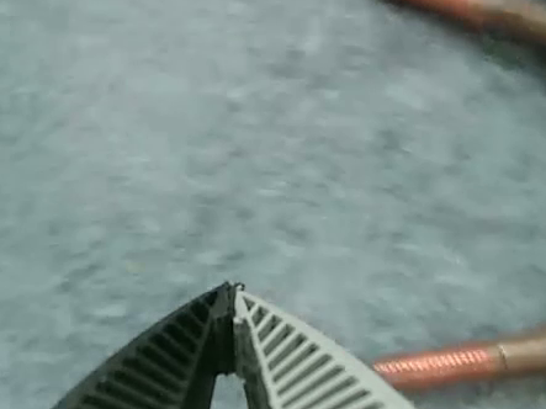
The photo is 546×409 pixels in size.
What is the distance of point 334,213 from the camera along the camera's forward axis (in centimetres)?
14.4

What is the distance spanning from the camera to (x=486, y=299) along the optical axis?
5.33 inches

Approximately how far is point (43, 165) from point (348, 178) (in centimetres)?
8.6

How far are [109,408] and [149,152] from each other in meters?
0.081

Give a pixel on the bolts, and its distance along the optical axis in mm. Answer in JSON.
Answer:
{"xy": [513, 351], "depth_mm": 124}

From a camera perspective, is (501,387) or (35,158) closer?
(501,387)

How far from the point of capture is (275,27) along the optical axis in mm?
153

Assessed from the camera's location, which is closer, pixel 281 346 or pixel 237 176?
pixel 281 346

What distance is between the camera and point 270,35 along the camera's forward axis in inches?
6.03

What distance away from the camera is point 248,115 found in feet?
0.495

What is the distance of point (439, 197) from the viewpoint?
0.461 ft

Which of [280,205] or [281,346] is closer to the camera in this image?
[281,346]

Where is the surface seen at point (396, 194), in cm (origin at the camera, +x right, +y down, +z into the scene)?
(3.1, -0.3, 14.2)

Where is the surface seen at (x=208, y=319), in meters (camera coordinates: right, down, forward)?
(-0.013, 0.024, 0.113)

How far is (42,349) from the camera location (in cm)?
15.0

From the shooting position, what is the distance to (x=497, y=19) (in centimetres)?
13.7

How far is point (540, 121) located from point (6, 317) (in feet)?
0.490

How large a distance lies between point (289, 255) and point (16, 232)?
78mm
